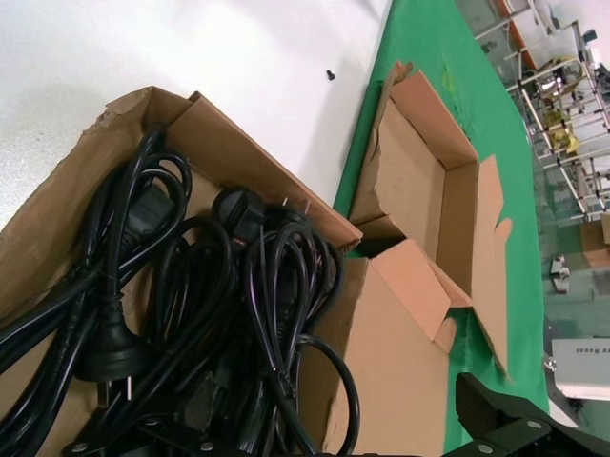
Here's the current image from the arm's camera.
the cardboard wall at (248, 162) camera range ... 265 millimetres
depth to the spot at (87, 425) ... 204 millimetres
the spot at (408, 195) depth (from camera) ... 489 millimetres
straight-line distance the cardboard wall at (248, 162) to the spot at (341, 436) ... 206 millimetres
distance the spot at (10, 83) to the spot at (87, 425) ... 201 millimetres
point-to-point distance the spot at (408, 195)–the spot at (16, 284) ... 420 millimetres
